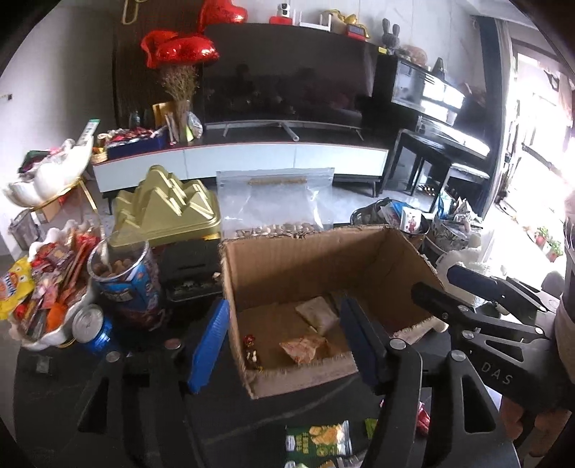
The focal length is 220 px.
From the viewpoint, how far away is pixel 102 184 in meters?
1.00

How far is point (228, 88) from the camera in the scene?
1.10 meters

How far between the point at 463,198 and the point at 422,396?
2.27 m

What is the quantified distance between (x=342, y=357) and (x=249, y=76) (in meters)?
1.49

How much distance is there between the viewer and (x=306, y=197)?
392 mm

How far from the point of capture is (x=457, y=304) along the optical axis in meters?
0.11

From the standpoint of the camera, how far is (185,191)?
1.091ft

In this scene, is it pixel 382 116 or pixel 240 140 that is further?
pixel 382 116

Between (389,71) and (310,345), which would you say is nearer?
(310,345)

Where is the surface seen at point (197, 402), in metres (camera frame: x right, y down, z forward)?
(-0.117, 0.211, 0.223)

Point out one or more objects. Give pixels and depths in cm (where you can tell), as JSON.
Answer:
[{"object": "blue can", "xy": [93, 329]}, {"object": "clear zip bag", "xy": [275, 202]}, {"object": "gold tin", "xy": [165, 209], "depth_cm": 31.0}, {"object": "open cardboard box", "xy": [288, 259], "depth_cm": 27.7}]

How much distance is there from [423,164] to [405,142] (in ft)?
0.98

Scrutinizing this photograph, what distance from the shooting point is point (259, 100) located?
3.997 ft

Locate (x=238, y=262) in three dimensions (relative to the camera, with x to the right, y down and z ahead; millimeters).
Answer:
(-55, 21, 259)

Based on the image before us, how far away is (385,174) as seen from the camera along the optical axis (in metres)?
1.43

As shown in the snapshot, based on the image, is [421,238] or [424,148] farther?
[424,148]

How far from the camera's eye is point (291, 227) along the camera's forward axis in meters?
0.42

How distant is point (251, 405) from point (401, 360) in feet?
0.83
